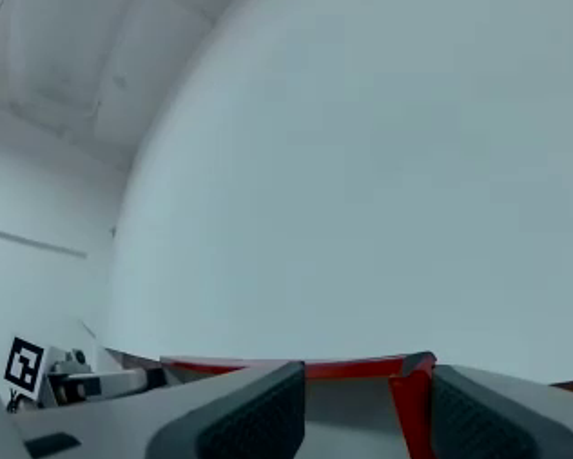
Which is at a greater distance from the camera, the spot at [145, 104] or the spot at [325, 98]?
the spot at [145, 104]

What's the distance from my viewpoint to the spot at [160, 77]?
approx. 183.2 cm

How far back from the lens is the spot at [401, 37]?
approx. 25.5 cm

